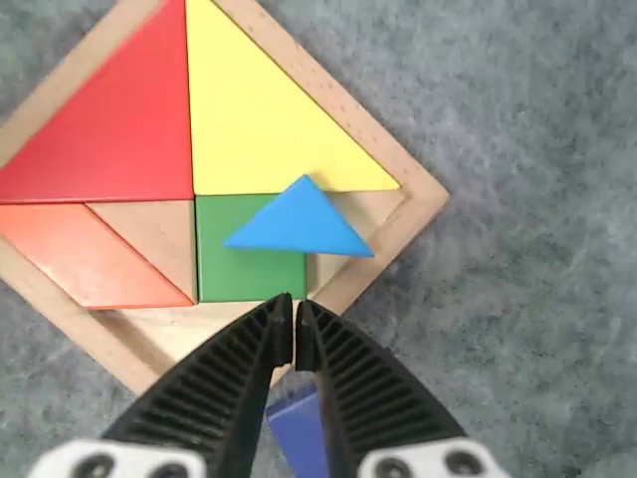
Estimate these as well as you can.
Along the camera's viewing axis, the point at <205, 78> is 14.8 centimetres out.
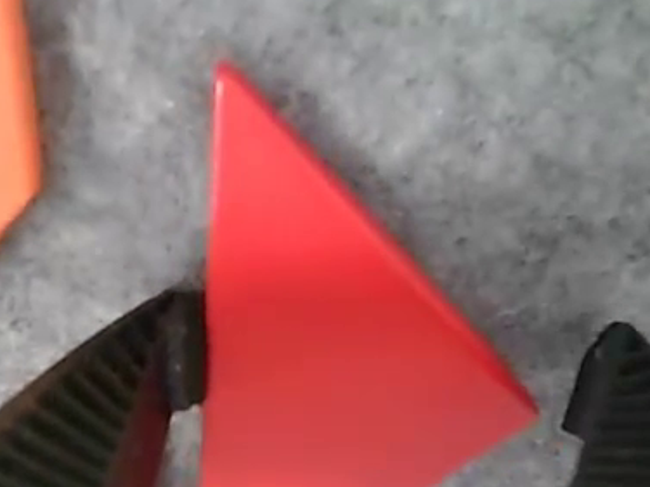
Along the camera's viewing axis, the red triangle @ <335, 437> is 11.8 centimetres out.
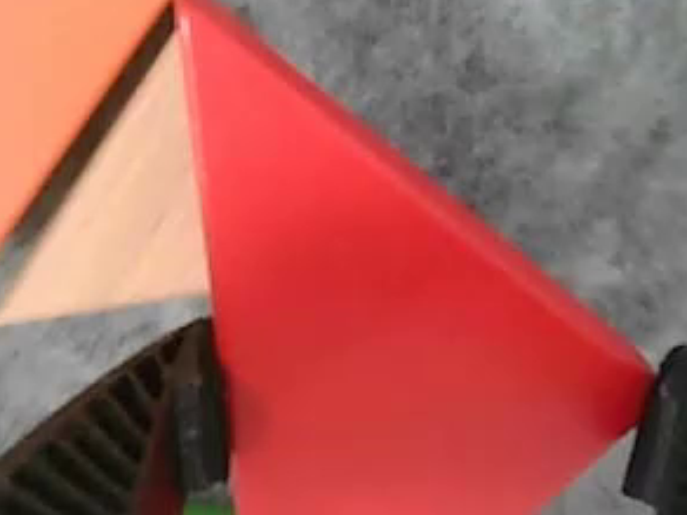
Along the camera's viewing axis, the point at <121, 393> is 11.1 centimetres out.
